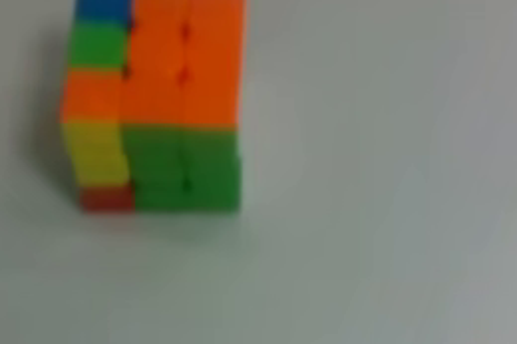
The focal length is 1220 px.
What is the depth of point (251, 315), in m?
0.391
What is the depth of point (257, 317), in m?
0.391
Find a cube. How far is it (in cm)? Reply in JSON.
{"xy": [148, 114], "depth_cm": 36.3}
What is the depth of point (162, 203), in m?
0.404
